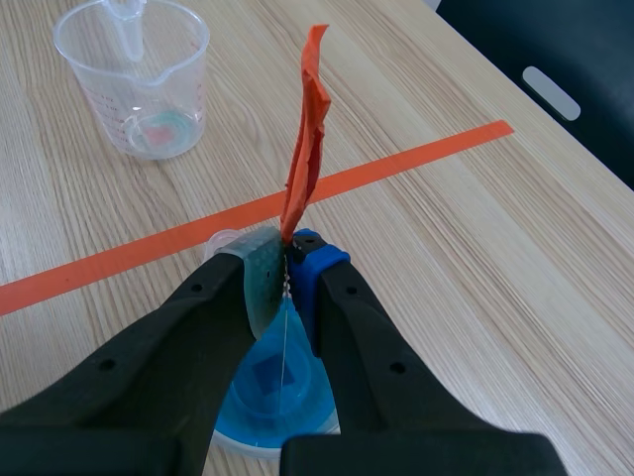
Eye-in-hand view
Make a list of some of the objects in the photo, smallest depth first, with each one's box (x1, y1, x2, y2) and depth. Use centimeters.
1. orange tape strip: [0, 121, 513, 315], 23.9 cm
2. clear plastic measuring cup: [53, 0, 209, 160], 30.1 cm
3. black plastic chair: [437, 0, 634, 187], 43.7 cm

